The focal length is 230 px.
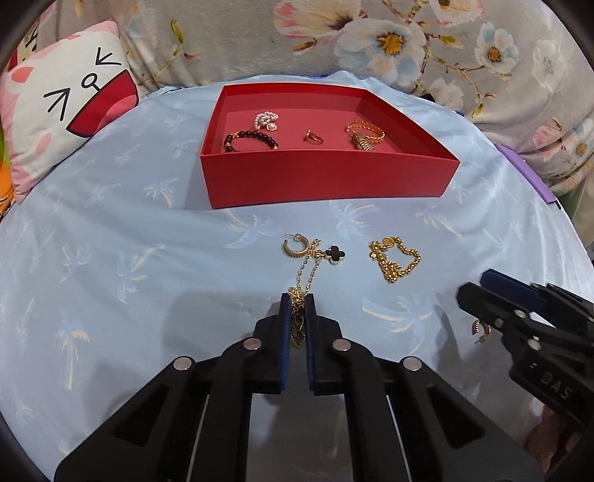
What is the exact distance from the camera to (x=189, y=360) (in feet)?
0.214

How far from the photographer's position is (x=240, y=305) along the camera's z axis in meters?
0.126

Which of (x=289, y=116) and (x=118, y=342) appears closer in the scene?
(x=118, y=342)

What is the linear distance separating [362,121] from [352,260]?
0.929ft

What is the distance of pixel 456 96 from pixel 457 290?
1.996 ft

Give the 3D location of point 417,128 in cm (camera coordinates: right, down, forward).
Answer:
(15.1, -14.2, 23.4)

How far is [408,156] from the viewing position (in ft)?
0.547

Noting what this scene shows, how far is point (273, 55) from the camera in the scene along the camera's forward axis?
0.386 metres

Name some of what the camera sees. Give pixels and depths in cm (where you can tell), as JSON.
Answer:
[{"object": "gold beaded bracelet", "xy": [394, 260]}, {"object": "cat-face pillow", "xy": [63, 111]}, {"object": "black clover pendant", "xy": [335, 254], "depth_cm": 15.4}, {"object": "light blue cloth", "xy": [111, 260], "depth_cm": 13.2}, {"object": "gold hoop earring", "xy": [295, 247]}, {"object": "black bead bracelet", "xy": [251, 139]}]

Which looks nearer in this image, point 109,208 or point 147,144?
point 109,208

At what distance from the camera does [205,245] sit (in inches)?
5.93

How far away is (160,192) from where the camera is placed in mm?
184

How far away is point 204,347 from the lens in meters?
0.107

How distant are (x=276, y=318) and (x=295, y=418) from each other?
5.5 centimetres

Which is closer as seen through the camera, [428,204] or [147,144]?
[428,204]

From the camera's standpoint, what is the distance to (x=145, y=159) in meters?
0.222

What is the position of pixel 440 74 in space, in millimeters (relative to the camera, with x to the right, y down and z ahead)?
(368, -429, 382)

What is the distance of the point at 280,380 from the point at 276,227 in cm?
11.8
